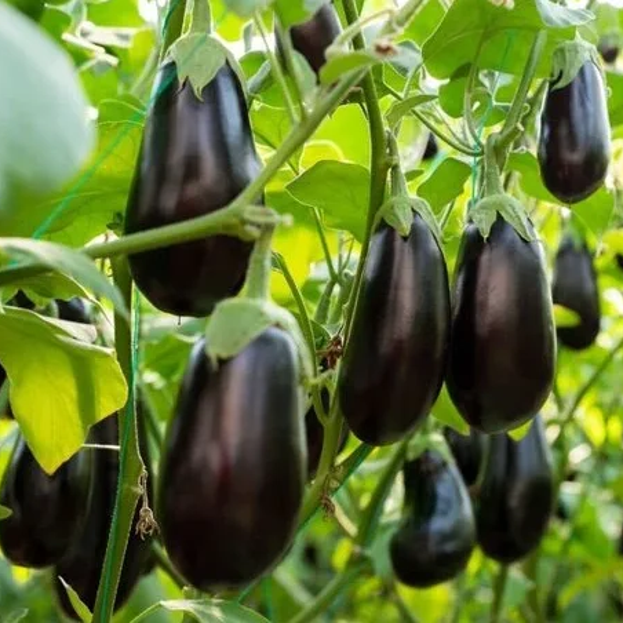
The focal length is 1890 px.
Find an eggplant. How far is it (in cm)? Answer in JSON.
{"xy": [235, 465], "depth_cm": 113.4}
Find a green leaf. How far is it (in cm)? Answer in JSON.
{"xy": [48, 376], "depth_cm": 143.3}
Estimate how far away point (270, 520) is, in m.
1.146
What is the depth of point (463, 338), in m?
1.387
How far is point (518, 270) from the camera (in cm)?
140.0
